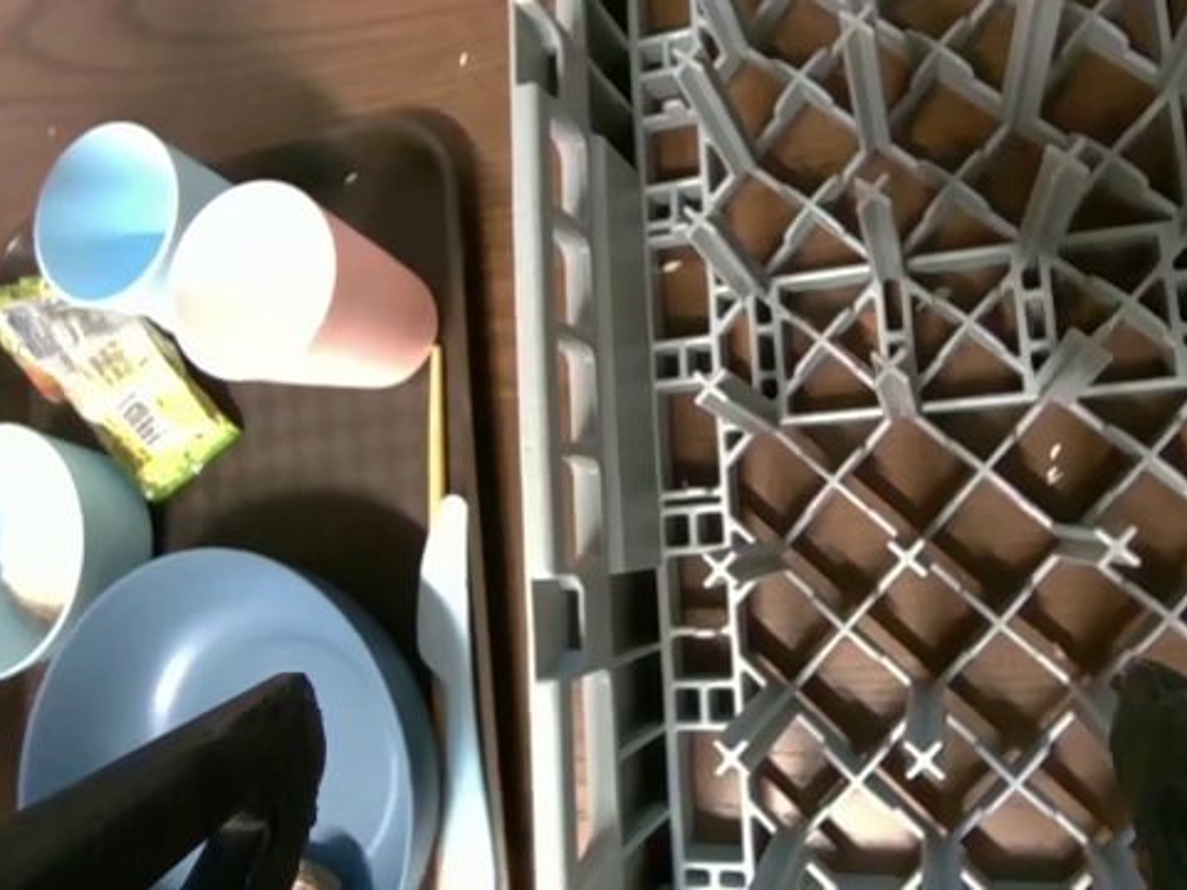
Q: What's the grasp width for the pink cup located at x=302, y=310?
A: Looks like 6.8 cm.
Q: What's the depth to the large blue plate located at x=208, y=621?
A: Maybe 37.1 cm.
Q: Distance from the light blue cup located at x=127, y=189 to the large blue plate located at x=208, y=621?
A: That's roughly 19.6 cm.
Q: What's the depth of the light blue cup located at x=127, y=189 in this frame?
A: It's about 34.3 cm away.
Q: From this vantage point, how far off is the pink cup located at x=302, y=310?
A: It's about 30.5 cm away.
